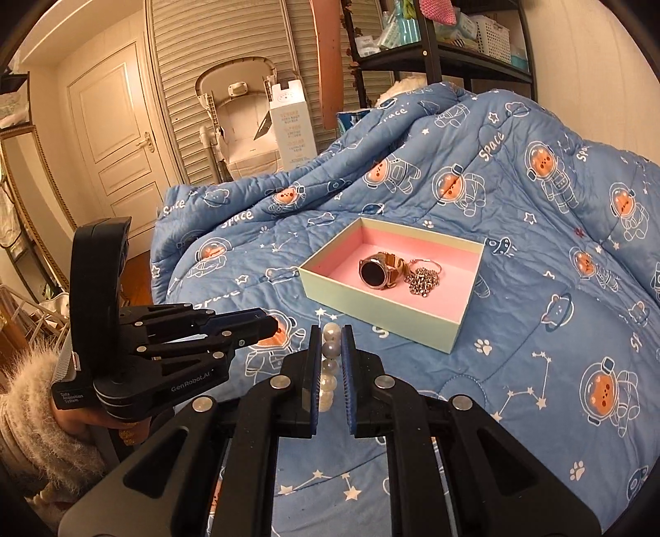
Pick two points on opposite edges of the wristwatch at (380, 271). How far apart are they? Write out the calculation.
Actual size ≈ 6.6 cm
Edge pixels: (361, 279), (405, 262)
Size in the image = √((405 − 361)² + (279 − 262)²) = 47 px
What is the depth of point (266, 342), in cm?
28.1
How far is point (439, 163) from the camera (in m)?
0.408
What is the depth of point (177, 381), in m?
0.105
